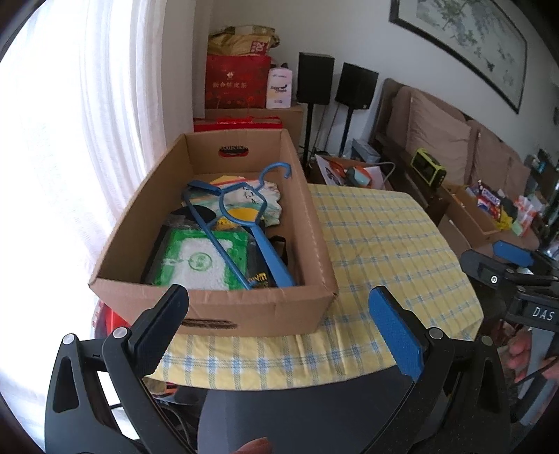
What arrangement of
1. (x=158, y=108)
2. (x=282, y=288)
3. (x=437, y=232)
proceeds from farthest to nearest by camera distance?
(x=437, y=232) → (x=158, y=108) → (x=282, y=288)

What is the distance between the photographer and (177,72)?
0.37m

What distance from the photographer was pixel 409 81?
0.90 m

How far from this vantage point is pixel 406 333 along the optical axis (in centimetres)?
6.5

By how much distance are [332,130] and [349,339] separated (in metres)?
1.15

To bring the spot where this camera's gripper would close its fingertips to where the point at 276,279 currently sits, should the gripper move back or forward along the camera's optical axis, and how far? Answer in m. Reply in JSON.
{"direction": "forward", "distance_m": 0.105}

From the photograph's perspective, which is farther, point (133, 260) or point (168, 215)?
point (168, 215)

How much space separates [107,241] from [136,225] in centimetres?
6.0

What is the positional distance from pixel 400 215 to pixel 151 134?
0.55 m

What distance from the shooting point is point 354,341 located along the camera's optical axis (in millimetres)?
233

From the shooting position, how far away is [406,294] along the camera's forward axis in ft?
0.95

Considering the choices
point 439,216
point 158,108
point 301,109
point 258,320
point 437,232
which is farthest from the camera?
point 301,109

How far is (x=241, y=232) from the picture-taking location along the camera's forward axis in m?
0.32

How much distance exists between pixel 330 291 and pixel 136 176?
0.41 m

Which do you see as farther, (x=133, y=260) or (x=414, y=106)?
(x=414, y=106)

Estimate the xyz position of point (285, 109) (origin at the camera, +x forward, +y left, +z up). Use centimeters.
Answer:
(72.3, -2.9, 43.1)

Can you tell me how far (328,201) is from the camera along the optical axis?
0.45 m

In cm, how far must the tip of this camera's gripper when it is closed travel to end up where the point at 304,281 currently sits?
12.0

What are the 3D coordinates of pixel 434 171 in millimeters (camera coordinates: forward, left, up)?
(598, -551, 190)

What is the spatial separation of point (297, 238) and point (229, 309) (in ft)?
0.48

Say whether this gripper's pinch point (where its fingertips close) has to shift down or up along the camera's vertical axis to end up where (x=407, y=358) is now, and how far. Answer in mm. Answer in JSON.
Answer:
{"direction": "down", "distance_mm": 17}

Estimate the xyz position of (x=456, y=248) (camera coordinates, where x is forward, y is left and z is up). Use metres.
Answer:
(0.656, -0.735, -0.096)

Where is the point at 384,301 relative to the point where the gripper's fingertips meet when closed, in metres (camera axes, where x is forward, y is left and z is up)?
(-0.043, -0.050, -0.001)

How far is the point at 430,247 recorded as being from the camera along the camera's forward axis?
1.229 feet

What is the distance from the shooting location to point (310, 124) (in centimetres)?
93.3

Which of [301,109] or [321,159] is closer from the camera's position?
[301,109]

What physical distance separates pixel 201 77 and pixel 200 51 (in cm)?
9.8
